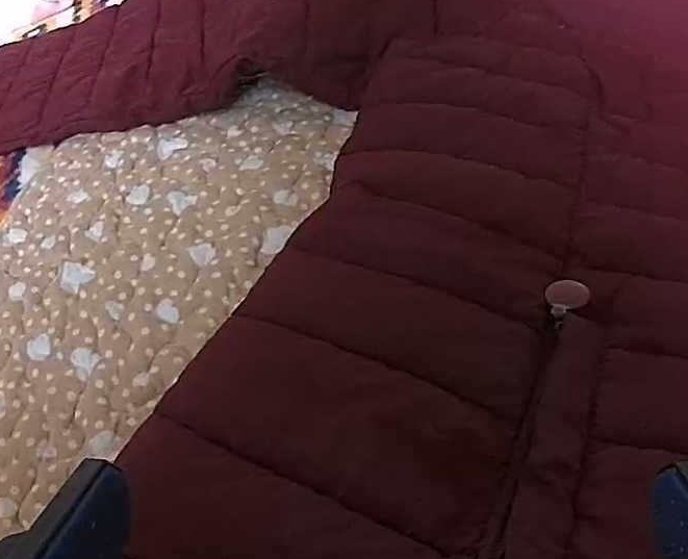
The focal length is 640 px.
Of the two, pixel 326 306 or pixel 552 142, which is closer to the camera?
pixel 326 306

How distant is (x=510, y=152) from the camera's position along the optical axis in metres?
0.280

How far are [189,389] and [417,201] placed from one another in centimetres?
12.0

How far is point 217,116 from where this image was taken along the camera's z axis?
1.163ft

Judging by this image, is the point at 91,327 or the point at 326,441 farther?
the point at 91,327

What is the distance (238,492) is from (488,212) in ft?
0.489

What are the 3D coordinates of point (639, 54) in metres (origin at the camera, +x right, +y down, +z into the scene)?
(0.174, -0.135, 0.334)

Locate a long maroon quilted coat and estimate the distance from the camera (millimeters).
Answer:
(604, 265), 237 millimeters

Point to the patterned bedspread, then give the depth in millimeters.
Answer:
(30, 316), 266 millimeters

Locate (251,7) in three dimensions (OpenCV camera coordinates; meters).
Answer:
(-0.057, -0.161, 0.353)

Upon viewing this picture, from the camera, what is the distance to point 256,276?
272 millimetres

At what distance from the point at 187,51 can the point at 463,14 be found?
169 millimetres

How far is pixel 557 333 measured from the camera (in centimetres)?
22.0

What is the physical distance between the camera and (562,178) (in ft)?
0.886

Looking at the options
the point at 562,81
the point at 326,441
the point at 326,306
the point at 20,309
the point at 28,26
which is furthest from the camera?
the point at 28,26

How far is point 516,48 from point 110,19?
0.966ft

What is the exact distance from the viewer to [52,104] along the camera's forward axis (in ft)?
1.218

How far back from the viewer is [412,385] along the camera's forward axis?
20.5 cm

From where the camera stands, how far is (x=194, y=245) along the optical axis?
285 millimetres
